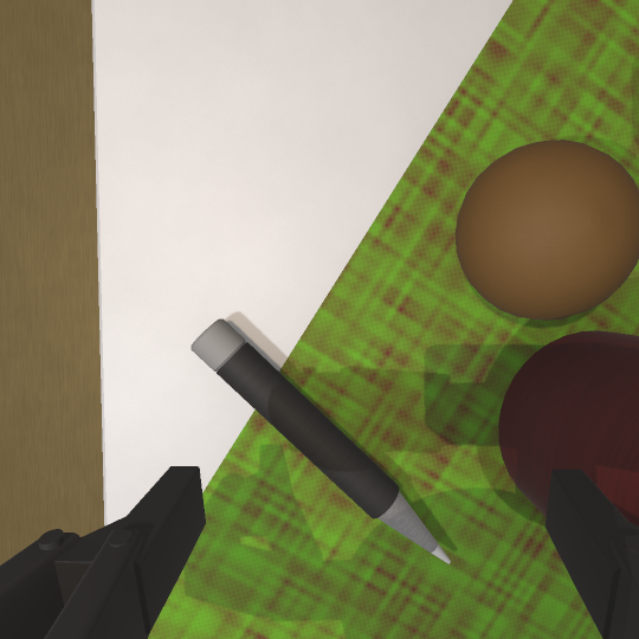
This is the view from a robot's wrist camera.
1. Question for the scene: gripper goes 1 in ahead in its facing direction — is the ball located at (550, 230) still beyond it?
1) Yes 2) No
1)
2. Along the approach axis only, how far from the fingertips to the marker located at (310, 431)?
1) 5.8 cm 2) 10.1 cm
1)
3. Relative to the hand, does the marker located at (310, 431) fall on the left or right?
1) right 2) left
2)
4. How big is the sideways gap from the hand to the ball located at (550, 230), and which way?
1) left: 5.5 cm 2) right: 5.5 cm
2)
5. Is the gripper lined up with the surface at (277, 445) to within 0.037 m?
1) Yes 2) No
2)
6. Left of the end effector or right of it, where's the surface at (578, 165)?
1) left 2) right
2)
